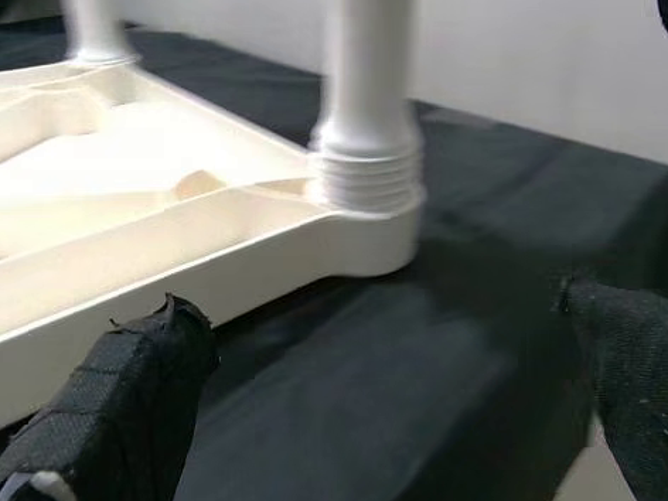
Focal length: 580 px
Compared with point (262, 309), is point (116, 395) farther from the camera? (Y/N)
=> N
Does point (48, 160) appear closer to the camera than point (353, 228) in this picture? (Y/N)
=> N
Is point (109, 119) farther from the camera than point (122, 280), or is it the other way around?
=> Point (109, 119) lies farther out.
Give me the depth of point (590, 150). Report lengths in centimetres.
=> Depth: 41.9 cm.
